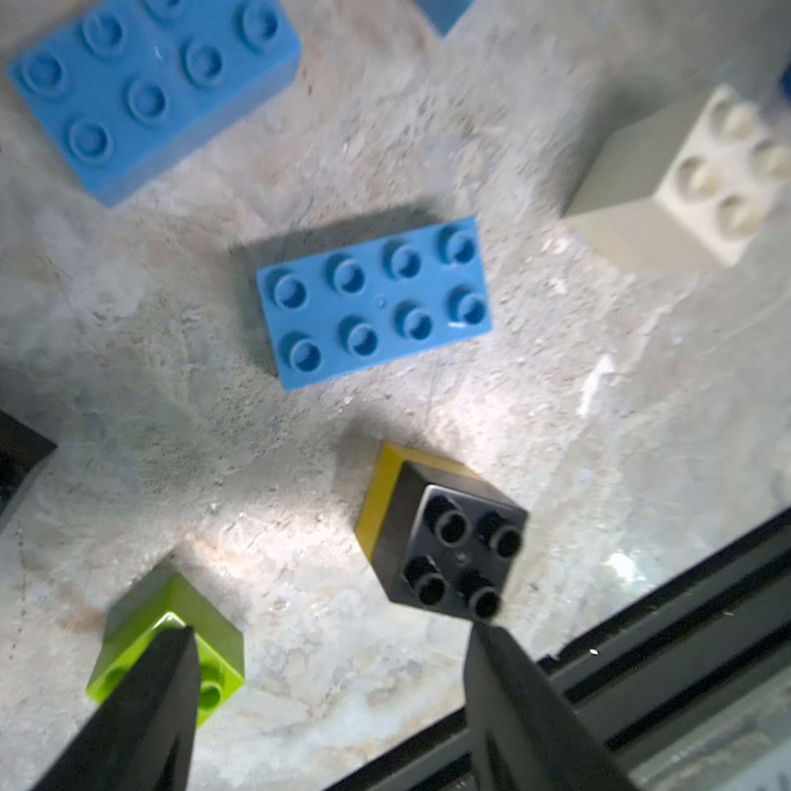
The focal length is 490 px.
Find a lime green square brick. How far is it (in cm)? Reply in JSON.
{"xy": [175, 608], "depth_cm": 14.0}
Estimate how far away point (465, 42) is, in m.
0.149
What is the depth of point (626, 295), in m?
0.171
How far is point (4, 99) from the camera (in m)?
0.129
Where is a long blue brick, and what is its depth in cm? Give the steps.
Pixel: (364, 305)
Opposite edges: (269, 330), (484, 277)
Apparent size = sqrt((484 - 269)^2 + (330 - 277)^2) = 221 px
True size ≈ 6.2 cm
Depth = focal length * true size / apparent size = 490 * 6.2 / 221 = 13.7 cm
